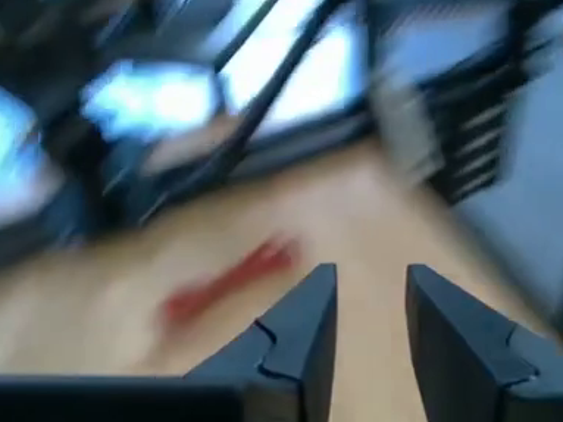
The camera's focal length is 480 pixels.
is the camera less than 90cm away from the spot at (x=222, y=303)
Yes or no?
Yes
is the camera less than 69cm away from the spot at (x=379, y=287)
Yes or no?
Yes
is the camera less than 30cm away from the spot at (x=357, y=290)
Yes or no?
No
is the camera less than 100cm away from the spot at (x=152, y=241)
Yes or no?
Yes
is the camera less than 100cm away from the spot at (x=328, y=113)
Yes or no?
Yes
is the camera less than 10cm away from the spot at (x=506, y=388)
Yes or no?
Yes
